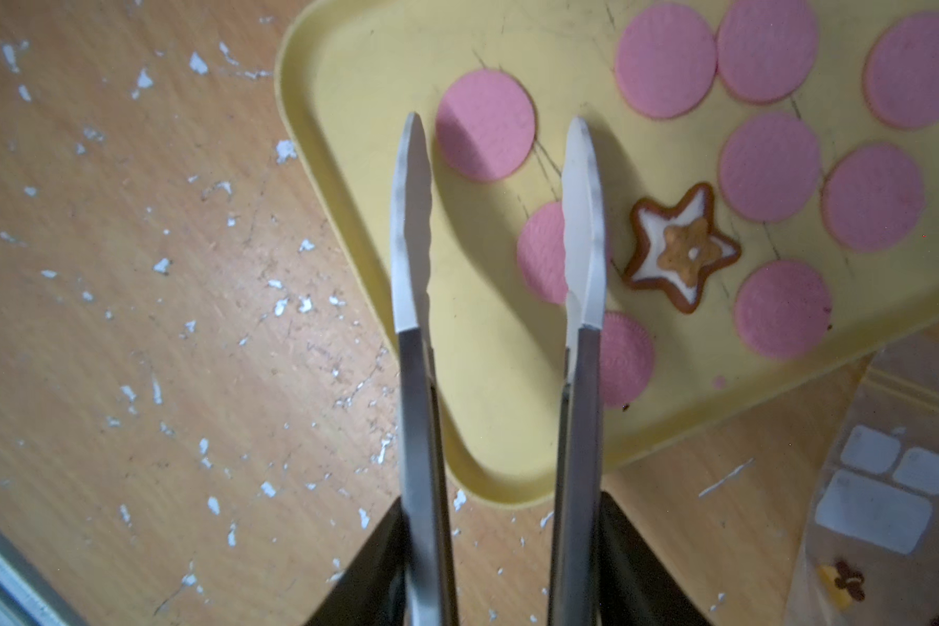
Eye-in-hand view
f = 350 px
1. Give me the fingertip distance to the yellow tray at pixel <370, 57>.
17.3 cm
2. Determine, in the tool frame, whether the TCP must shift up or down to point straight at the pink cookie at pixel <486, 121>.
up
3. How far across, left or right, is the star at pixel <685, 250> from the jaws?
right 7.7 cm
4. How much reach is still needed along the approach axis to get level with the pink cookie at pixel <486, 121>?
11.0 cm
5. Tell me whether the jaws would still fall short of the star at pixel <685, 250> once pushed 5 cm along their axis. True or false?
true
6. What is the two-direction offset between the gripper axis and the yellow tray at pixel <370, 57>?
left 5.5 cm; up 11.2 cm
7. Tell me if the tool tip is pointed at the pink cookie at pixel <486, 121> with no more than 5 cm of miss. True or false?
false
